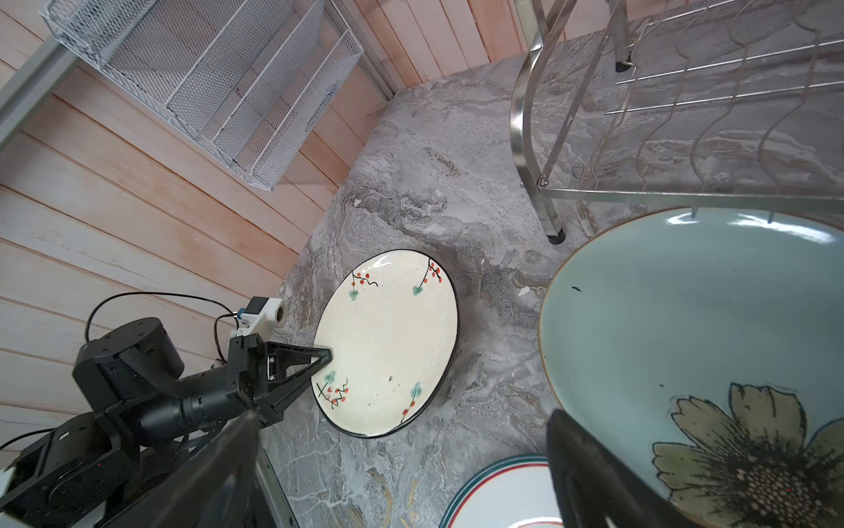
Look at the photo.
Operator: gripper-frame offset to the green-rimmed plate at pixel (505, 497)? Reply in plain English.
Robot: In the gripper's own frame, the offset from the fingertips to the green-rimmed plate at pixel (505, 497) is 3.1 inches right, 6.8 inches down and 2.7 inches forward.
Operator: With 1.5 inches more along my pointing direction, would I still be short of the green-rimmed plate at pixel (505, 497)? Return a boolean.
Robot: true
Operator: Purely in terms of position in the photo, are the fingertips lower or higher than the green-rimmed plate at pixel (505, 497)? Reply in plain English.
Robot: The fingertips are higher in the photo.
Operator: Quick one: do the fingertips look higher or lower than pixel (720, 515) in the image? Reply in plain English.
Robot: The fingertips are higher in the image.
